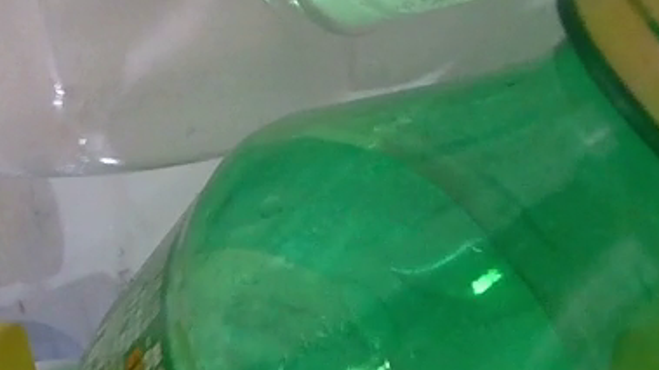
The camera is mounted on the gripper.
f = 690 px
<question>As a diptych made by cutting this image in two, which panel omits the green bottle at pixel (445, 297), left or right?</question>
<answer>left</answer>
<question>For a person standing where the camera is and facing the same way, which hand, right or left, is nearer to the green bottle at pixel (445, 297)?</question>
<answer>right</answer>
